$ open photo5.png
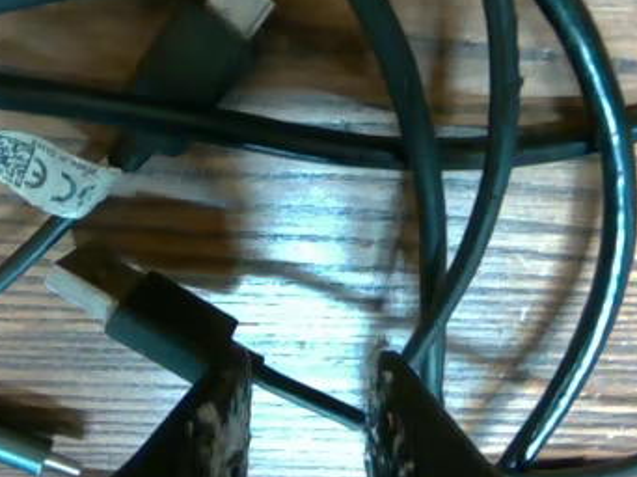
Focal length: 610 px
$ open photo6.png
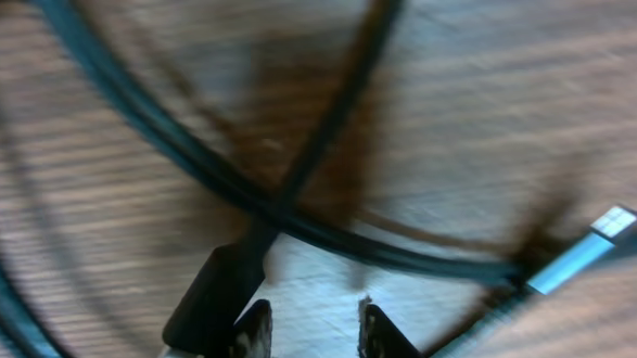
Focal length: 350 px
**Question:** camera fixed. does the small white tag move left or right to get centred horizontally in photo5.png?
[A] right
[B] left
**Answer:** A

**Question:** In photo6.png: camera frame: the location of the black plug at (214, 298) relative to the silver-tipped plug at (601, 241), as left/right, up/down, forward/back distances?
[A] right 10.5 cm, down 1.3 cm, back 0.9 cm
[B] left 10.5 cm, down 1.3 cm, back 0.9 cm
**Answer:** B

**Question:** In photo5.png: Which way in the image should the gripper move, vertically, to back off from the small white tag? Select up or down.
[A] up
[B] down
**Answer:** B

